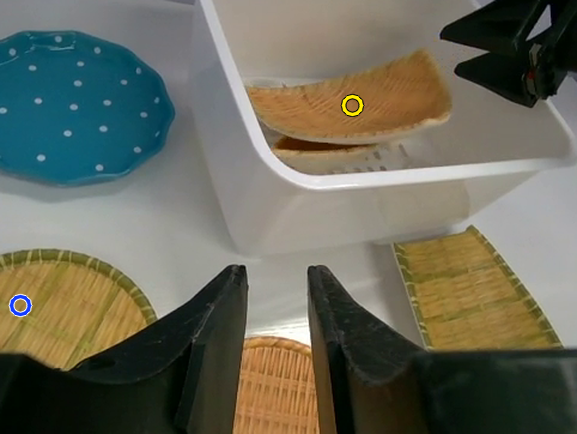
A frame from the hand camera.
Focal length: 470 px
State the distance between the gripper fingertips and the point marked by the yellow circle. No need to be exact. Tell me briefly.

roughly 39 cm

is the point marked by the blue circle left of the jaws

yes

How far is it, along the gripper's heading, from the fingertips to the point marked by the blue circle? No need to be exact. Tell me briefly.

Looks like 9 cm.

